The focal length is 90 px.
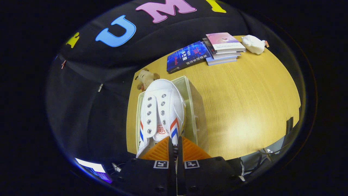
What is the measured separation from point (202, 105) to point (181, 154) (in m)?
0.260

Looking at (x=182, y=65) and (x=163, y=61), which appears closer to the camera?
(x=182, y=65)

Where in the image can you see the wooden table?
(244,109)

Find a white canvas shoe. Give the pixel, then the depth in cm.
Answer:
[163,111], 14.6 cm

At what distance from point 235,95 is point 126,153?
1161 mm

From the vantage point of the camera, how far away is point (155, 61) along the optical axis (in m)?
0.725

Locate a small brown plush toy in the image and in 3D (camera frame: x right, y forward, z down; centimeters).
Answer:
(146, 78), at (-19.5, 54.3, -17.1)

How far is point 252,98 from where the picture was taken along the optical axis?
26.0 centimetres

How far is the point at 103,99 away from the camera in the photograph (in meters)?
0.785

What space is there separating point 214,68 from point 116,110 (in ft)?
3.575

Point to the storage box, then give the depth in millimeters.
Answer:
(194, 100), 223 millimeters

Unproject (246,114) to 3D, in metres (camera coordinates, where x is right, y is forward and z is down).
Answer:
(0.264, 0.255, 0.058)

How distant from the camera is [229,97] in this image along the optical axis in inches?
12.51

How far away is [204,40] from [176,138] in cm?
62.2

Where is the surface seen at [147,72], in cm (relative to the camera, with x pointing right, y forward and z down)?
(-20.4, 57.9, -23.4)

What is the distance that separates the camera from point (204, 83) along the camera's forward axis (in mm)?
399

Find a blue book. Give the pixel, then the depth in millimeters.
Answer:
(187,56), 434 millimeters

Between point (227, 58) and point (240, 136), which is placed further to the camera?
point (227, 58)

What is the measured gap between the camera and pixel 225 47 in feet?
0.970

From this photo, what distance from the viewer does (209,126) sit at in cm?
31.6

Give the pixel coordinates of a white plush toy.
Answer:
(254, 44)

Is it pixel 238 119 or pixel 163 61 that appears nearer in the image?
pixel 238 119

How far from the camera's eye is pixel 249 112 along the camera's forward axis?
0.251 m
